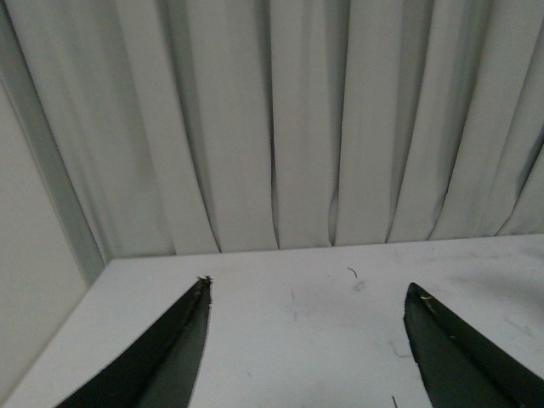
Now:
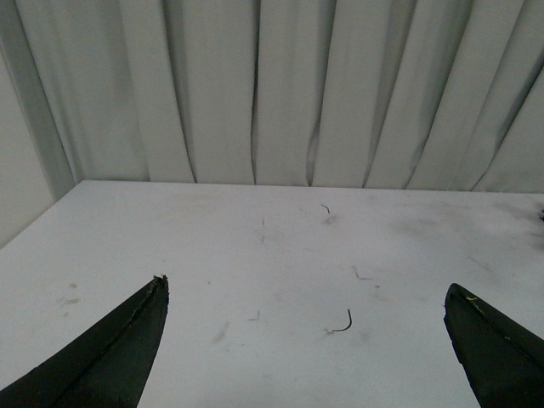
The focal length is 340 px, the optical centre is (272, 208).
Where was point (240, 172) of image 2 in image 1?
[264, 240]
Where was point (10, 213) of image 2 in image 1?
[49, 312]
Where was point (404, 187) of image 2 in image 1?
[427, 238]
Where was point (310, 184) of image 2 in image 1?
[333, 243]
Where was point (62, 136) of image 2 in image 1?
[90, 223]
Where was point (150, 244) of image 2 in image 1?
hidden
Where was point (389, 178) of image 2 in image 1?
[412, 232]
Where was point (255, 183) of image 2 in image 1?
[279, 247]
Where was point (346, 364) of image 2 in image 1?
out of view
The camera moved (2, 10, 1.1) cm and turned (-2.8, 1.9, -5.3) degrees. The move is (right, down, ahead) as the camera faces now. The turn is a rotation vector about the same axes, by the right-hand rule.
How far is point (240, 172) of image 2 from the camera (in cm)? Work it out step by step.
Match in image 1: (264, 240)
Lens distortion: small
With the camera's turn undone = (264, 240) rotated by (2.8, -1.9, 5.3) degrees = (251, 222)
Parallax in y = 222 - 172 = 50 px
Pixels from centre = 222 - 208 = 14 px
Depth = (focal length · move down - pixels from centre · move ahead) / parallax = (340 · 10 - 14 · 1.1) / 50 = (3400 - 15.4) / 50 = 3384.6 / 50 = 67.7 cm
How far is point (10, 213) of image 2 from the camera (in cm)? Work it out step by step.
Match in image 1: (49, 312)
Lens distortion: small
With the camera's turn undone = (49, 312) rotated by (2.8, -1.9, 5.3) degrees = (27, 275)
Parallax in y = 275 - 213 = 62 px
Pixels from centre = 275 - 208 = 67 px
Depth = (focal length · move down - pixels from centre · move ahead) / parallax = (340 · 10 - 67 · 1.1) / 62 = (3400 - 73.7) / 62 = 3326.3 / 62 = 53.7 cm
